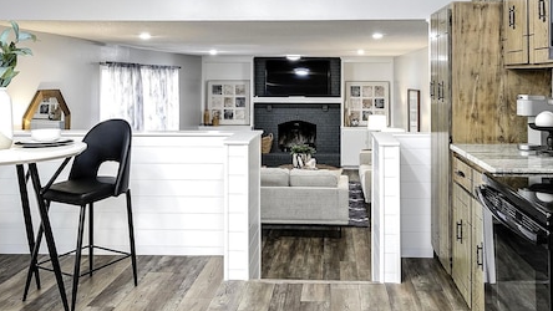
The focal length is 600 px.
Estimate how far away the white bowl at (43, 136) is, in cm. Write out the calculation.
Opposite edges: (30, 135), (60, 135)
Actual size ≈ 18.2 cm
Size in the image = 60 - 30 = 30 px
Distance from the camera = focal length × actual size / size in the image = 600 × 18.2 / 30 = 364.0 cm
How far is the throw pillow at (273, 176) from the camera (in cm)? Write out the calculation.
Opposite edges: (260, 176), (289, 177)
Actual size ≈ 28.9 cm
Size in the image = √((289 - 260)² + (177 - 176)²) = 29 px
Distance from the camera = focal length × actual size / size in the image = 600 × 28.9 / 29 = 597.9 cm
